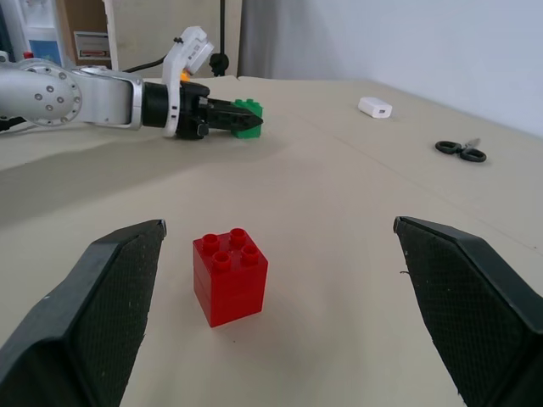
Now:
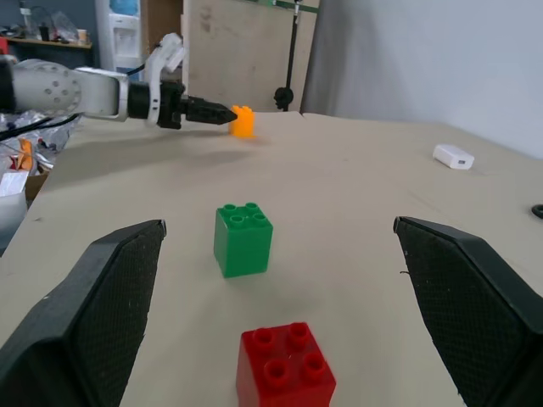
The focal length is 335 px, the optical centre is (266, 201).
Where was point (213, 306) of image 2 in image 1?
[172, 240]
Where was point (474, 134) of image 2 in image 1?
[396, 87]
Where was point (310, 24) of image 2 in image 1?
out of view
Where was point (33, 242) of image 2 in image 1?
out of view
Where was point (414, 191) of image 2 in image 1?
[340, 138]
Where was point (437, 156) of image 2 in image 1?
[361, 107]
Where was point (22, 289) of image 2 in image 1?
out of view
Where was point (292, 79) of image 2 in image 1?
[225, 44]
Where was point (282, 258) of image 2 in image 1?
[227, 199]
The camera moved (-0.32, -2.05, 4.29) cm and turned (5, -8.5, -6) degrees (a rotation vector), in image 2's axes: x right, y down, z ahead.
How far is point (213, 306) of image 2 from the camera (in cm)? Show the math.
In image 1: (172, 240)
Lens distortion: small
Without the rotation = (172, 240) rotated by (-5, 8.5, 6) degrees = (218, 261)
Shift in y = 261 - 306 = -45 px
Pixels from centre = 261 - 201 = 60 px
Depth = (focal length * move down - pixels from centre * move ahead) / shift = (335 * (-2.05) - 60 * 4.29) / (-45) = (-686.75 - 257.4) / (-45) = -944.15 / (-45) = 21.0 cm
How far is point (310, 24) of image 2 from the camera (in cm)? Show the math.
In image 1: out of view, so can't triangulate
Depth by eye ≈ 112.3 cm
